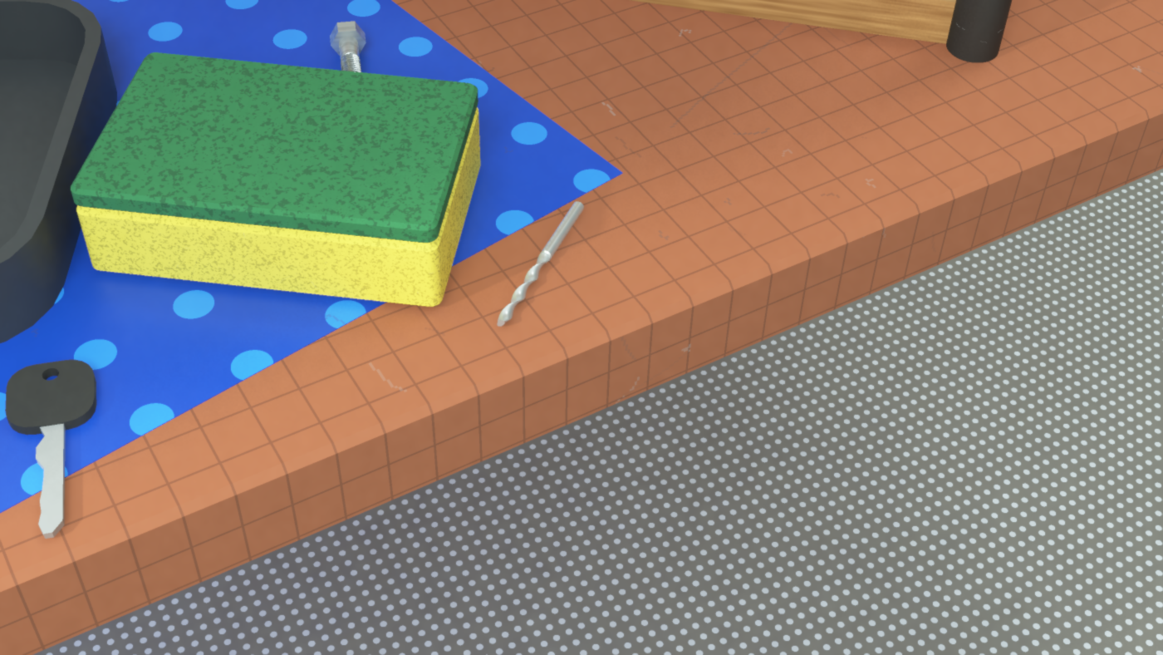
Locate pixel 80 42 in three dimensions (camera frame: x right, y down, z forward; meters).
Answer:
(-0.148, -0.084, 0.450)

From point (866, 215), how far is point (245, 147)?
170 millimetres

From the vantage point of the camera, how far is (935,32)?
0.48 m

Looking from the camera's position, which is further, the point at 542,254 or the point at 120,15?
the point at 120,15

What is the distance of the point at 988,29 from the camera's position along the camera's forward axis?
0.47 metres

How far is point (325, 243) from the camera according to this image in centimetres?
38.0

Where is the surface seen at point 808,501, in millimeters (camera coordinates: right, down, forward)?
(183, 140, 1225)

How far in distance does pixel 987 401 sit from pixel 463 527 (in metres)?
0.46

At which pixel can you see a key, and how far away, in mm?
[51, 420], 360 mm

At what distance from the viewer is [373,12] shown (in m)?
0.49

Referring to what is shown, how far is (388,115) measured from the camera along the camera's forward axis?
40.3 centimetres

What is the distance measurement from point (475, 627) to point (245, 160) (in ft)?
2.60

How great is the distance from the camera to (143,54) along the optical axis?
46.9cm

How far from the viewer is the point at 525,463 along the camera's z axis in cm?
124.7

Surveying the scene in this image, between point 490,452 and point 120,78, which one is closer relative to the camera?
point 490,452

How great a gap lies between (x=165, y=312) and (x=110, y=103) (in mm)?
86

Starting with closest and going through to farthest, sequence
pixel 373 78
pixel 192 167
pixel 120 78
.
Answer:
1. pixel 192 167
2. pixel 373 78
3. pixel 120 78

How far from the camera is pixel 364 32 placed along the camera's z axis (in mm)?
470
